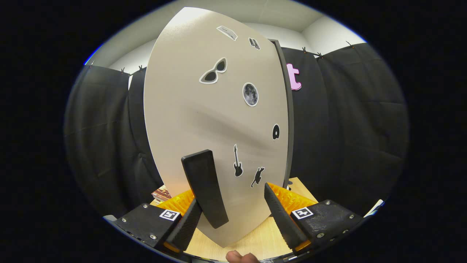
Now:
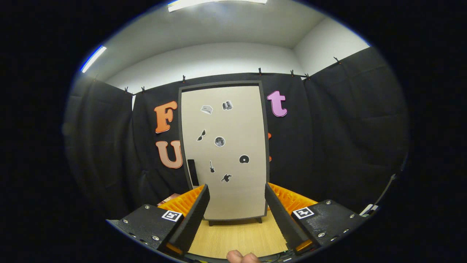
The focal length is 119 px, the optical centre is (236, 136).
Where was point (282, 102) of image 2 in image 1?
[295, 76]
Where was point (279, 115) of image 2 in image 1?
[293, 89]
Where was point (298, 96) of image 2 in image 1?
[312, 72]
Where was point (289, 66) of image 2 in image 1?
[300, 45]
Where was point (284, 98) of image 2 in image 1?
[297, 71]
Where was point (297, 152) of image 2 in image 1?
[313, 133]
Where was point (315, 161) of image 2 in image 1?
[330, 145]
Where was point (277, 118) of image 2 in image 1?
[292, 92]
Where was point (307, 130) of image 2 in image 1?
[324, 109]
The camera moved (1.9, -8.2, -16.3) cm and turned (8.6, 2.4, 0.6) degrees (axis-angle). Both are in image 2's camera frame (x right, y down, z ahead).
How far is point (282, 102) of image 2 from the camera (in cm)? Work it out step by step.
Same point in image 1: (295, 76)
Lens distortion: too large to triangulate
Depth ~ 102.9 cm
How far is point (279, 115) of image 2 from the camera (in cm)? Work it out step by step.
Same point in image 1: (293, 89)
Lens distortion: too large to triangulate
Depth ~ 102.8 cm
